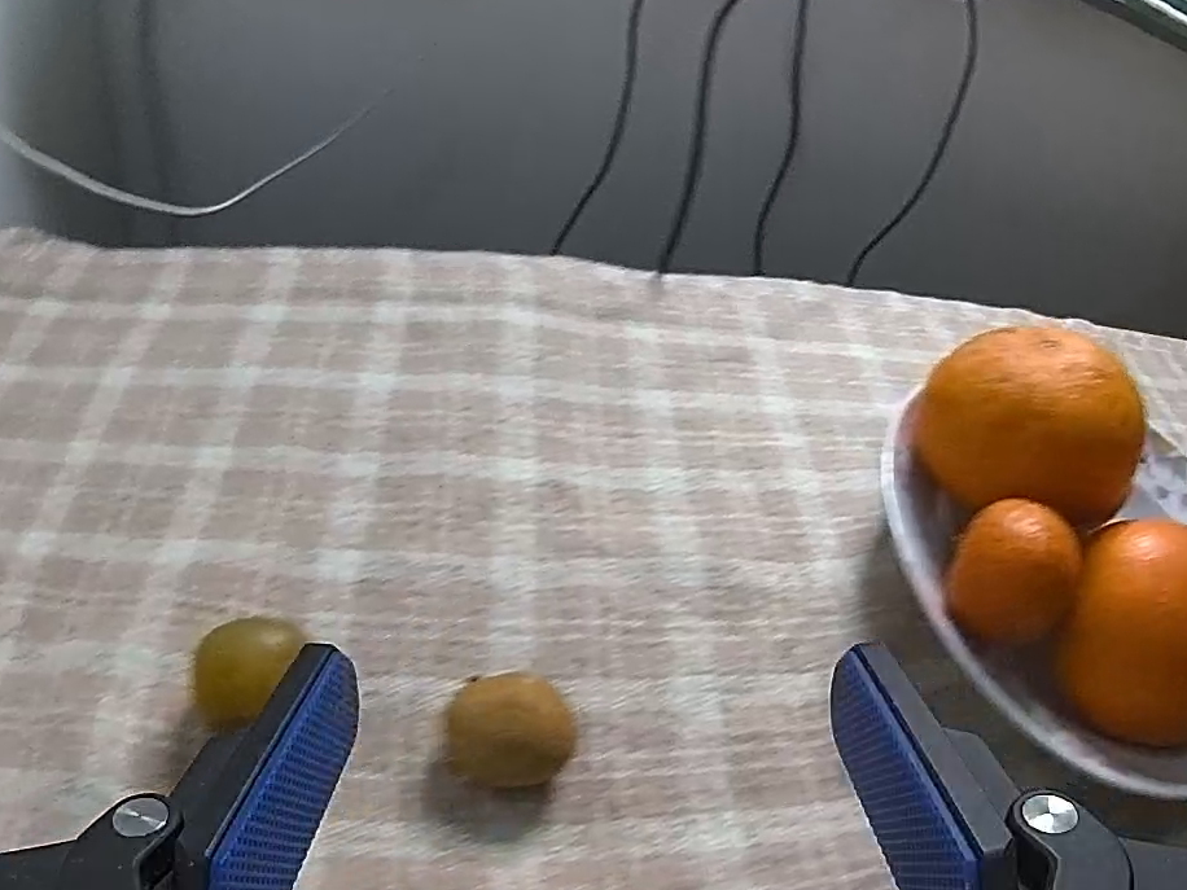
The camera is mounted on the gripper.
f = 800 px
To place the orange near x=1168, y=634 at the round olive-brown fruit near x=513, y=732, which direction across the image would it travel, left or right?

left

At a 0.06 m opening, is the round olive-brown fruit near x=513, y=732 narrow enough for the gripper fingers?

yes

